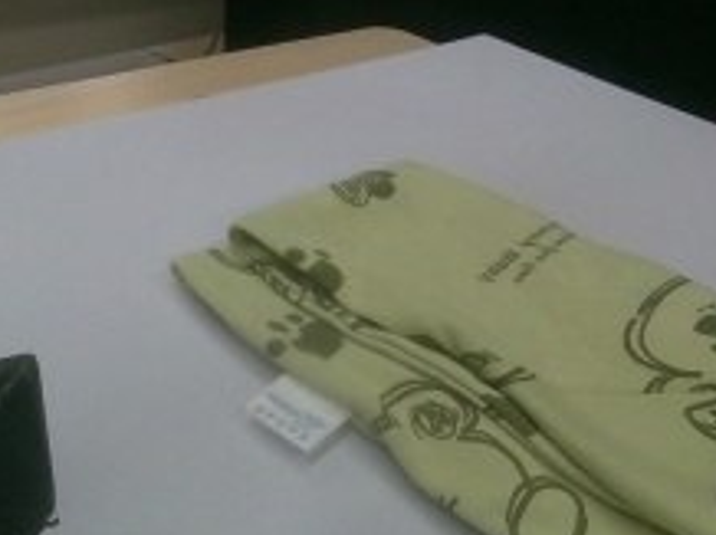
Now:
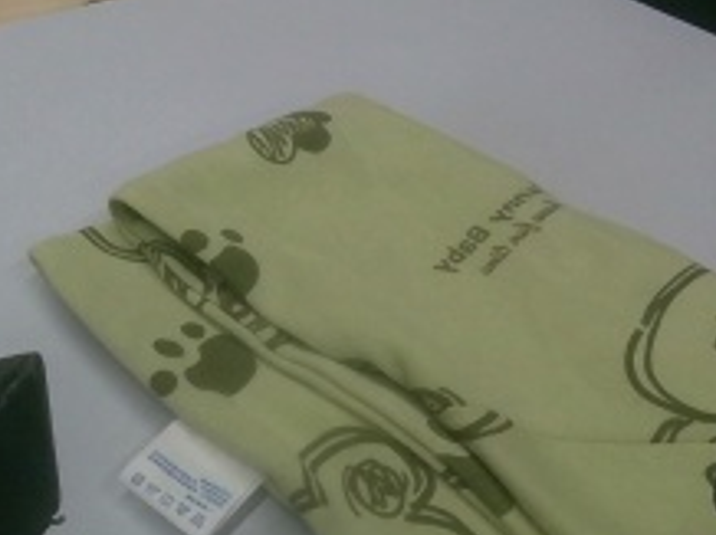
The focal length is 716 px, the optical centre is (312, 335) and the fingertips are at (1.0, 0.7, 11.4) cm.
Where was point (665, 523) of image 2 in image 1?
[655, 448]
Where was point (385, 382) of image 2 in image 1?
[441, 352]
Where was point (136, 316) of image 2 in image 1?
[252, 306]
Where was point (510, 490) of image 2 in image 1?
[535, 420]
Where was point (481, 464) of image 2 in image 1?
[513, 403]
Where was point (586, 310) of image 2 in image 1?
[594, 305]
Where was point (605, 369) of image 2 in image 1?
[608, 343]
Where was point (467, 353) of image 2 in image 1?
[502, 332]
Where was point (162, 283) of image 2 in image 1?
[269, 288]
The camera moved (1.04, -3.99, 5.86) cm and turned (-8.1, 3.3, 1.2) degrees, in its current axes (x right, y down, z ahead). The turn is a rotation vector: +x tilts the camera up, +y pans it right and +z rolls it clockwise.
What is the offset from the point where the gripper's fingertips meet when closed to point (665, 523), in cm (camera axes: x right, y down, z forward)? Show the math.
Same point in image 1: (655, 448)
Lens distortion: small
With the camera's turn undone = (655, 448) rotated by (8.1, -3.3, -1.2) degrees = (603, 338)
Parallax in y = 338 - 523 = -185 px
Pixels from centre = 338 - 335 = 3 px
Depth = (focal length × move down - pixels from centre × move ahead) / parallax = (716 × (-3.99) - 3 × 5.86) / (-185) = (-2856.84 - 17.58) / (-185) = -2874.42 / (-185) = 15.5 cm
Right of the camera = (x - centre x) × depth / focal length = (665 - 312) × 15.5 / 716 = 7.6 cm
Down from the camera = (y - centre y) × depth / focal length = (523 - 335) × 15.5 / 716 = 4.1 cm
Offset = (right, down, depth) - fingertips = (7.6, 4.1, 15.5) - (1.0, 0.7, 11.4) = (6.6, 3.4, 4.1) cm
Would closing now pinch that exact spot? no
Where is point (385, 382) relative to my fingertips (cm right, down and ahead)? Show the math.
Same point in image 1: (441, 352)
Lens distortion: small
With the camera's turn undone = (441, 352) rotated by (8.1, -3.3, -1.2) degrees = (399, 248)
Parallax in y = 248 - 382 = -134 px
Pixels from centre = 248 - 335 = -87 px
Depth = (focal length × move down - pixels from centre × move ahead) / parallax = (716 × (-3.99) - (-87) × 5.86) / (-134) = (-2856.84 - (-509.82)) / (-134) = -2347.02 / (-134) = 17.5 cm
Right of the camera = (x - centre x) × depth / focal length = (385 - 312) × 17.5 / 716 = 1.8 cm
Down from the camera = (y - centre y) × depth / focal length = (382 - 335) × 17.5 / 716 = 1.1 cm
Offset = (right, down, depth) - fingertips = (1.8, 1.1, 17.5) - (1.0, 0.7, 11.4) = (0.8, 0.4, 6.1) cm
Would closing now pinch that exact spot? no
